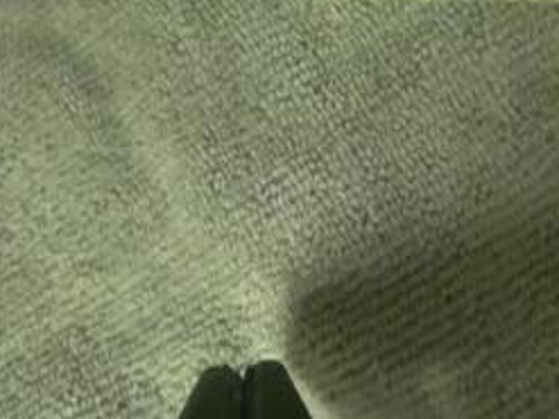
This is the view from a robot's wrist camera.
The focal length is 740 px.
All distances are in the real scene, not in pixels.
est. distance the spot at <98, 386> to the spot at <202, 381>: 4.6cm.
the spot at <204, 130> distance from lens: 12.0cm.
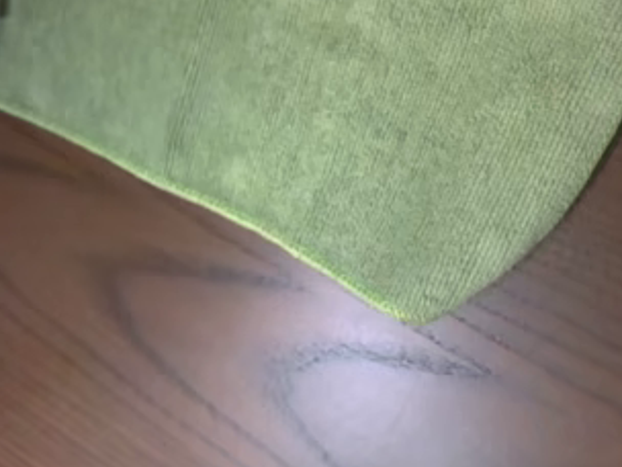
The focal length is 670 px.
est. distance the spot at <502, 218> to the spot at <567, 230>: 2.2cm.
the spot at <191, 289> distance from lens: 29.2cm.
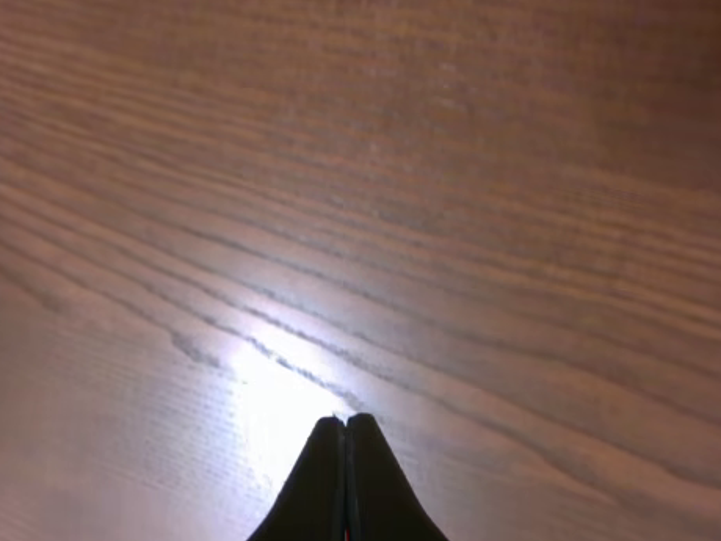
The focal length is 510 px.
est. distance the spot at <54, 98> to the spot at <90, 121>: 2.3cm.
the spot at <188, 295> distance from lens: 24.0cm.
